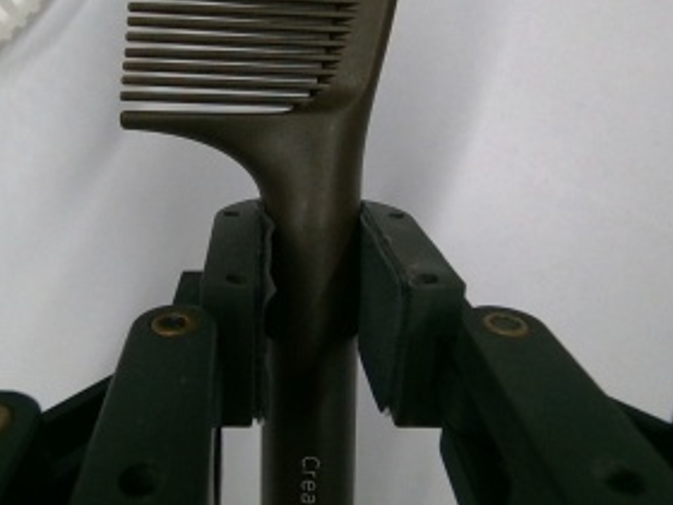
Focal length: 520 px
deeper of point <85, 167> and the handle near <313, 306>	point <85, 167>
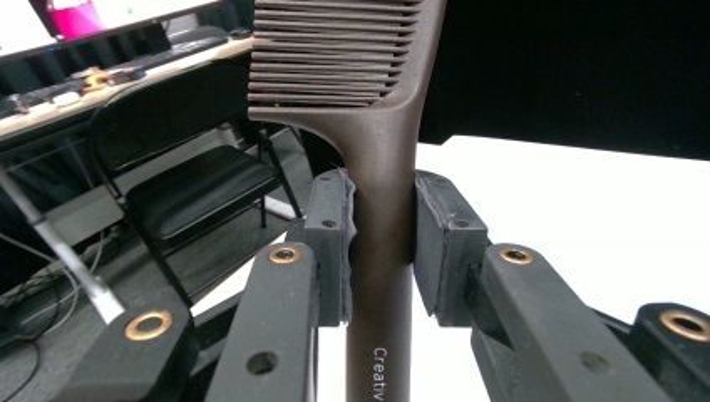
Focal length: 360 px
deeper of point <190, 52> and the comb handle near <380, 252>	point <190, 52>
